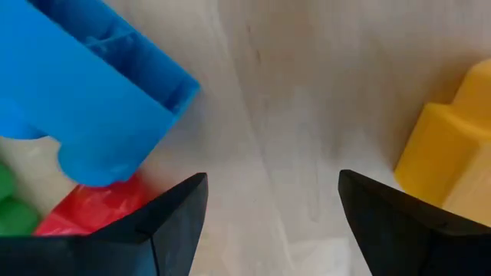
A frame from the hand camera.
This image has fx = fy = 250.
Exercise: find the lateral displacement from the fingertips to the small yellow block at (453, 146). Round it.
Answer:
Maybe 6 centimeters right.
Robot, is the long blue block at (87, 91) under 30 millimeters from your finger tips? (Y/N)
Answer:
N
